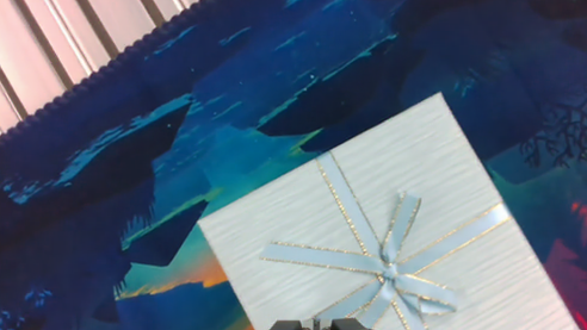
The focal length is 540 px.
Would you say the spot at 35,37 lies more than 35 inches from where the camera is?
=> no
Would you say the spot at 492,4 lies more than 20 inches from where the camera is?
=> no
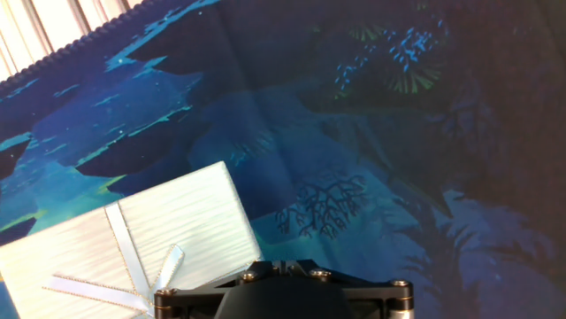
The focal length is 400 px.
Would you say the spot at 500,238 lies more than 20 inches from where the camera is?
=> no
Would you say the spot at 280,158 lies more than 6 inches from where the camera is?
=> yes
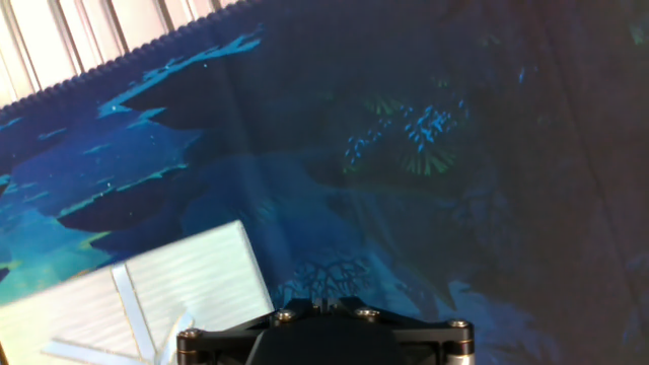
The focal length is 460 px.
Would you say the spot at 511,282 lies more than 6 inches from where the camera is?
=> yes
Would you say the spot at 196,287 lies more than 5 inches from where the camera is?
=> yes
